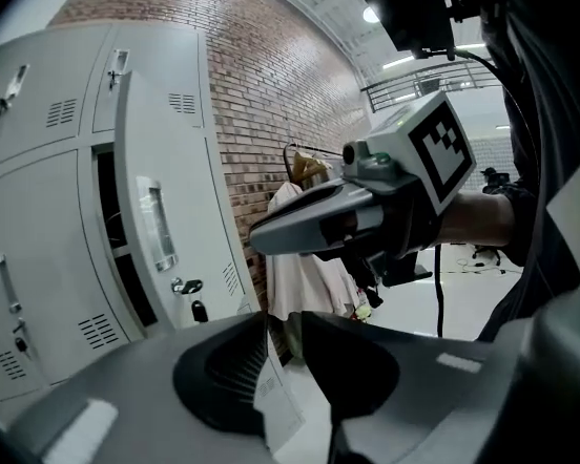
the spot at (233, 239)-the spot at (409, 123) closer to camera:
the spot at (409, 123)
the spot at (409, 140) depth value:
0.072 m
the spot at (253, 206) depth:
0.912 m
